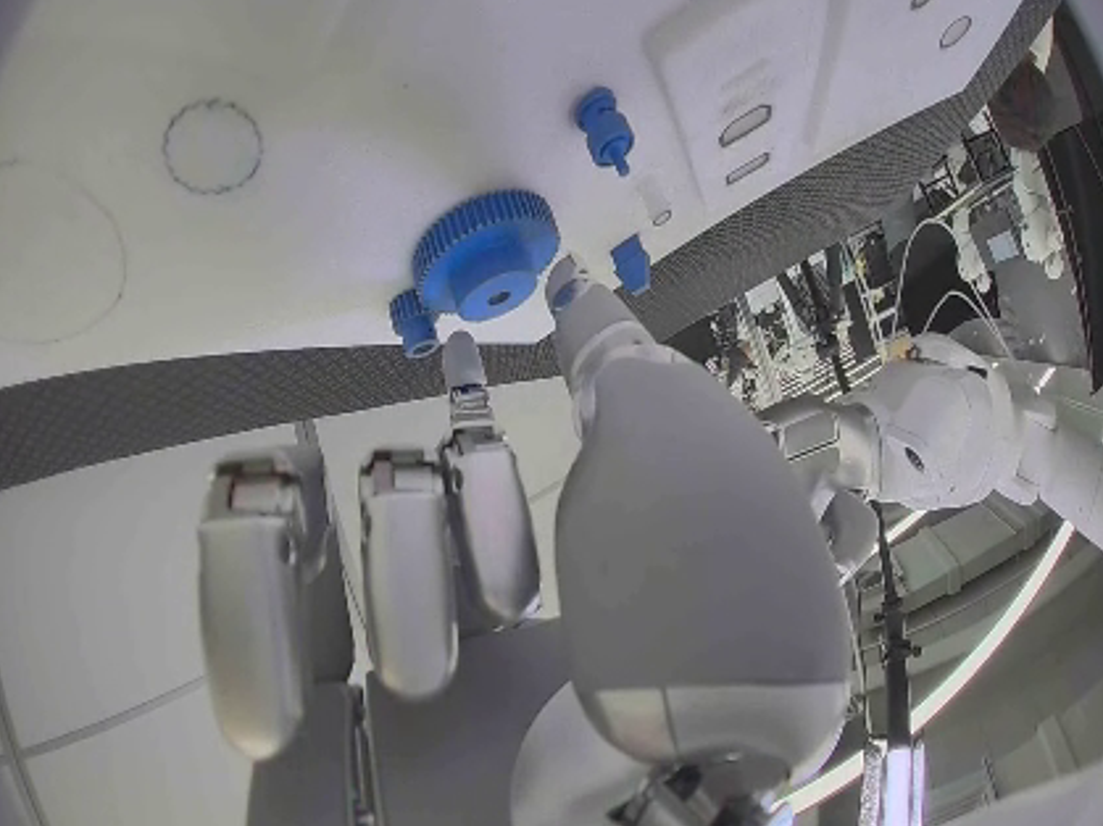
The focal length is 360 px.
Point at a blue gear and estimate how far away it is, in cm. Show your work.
Location: (483, 256)
Edge pixels: (416, 291), (555, 222)
Size in pixels = √((555 − 416)² + (291 − 222)²) = 155 px
Physical size ≈ 5.8 cm
Depth = focal length × physical size ÷ size in pixels = 360 × 5.8 ÷ 155 = 13.5 cm
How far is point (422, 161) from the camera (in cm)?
9.2
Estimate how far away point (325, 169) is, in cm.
7.6
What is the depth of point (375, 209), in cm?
9.9
